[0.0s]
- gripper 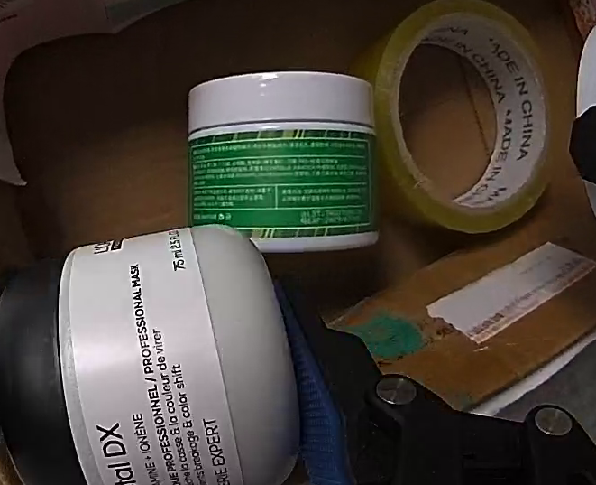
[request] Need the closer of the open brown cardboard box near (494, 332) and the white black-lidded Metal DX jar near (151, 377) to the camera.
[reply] the white black-lidded Metal DX jar
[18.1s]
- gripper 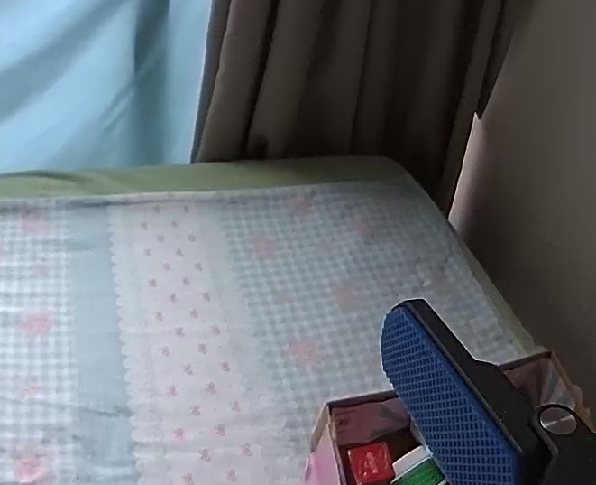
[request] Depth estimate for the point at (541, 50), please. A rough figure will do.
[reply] 92 cm
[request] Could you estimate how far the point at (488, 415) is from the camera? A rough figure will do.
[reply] 9 cm
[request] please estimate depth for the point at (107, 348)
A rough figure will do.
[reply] 69 cm
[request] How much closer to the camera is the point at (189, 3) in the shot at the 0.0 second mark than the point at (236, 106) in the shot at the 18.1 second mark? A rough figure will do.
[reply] 79 cm
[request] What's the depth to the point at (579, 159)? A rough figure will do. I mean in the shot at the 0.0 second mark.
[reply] 13 cm
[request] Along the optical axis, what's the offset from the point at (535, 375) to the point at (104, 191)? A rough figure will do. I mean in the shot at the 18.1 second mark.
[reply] 21 cm
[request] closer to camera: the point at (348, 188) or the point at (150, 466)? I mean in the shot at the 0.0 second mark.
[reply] the point at (150, 466)
